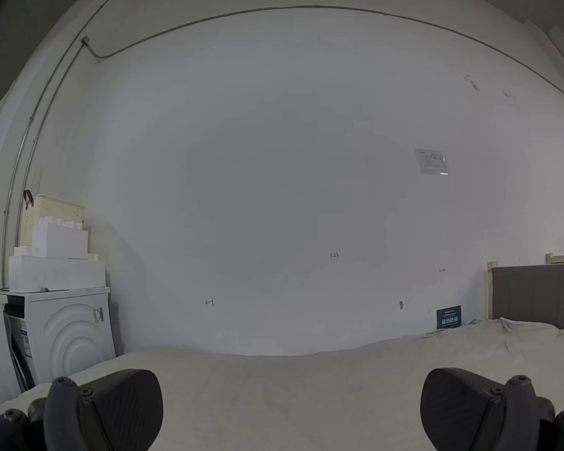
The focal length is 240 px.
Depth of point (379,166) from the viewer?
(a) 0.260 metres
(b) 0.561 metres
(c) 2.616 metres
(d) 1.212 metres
(d)
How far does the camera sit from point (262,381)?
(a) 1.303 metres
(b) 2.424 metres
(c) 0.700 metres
(c)
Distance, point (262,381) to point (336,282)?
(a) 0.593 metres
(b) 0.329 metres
(a)
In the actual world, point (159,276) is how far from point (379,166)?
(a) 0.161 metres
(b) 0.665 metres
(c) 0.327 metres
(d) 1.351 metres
(d)
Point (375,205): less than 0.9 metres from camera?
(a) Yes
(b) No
(b)
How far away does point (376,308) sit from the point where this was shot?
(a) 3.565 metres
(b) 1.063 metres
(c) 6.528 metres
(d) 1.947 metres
(b)
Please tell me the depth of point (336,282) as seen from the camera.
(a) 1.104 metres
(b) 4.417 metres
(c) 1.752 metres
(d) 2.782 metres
(a)
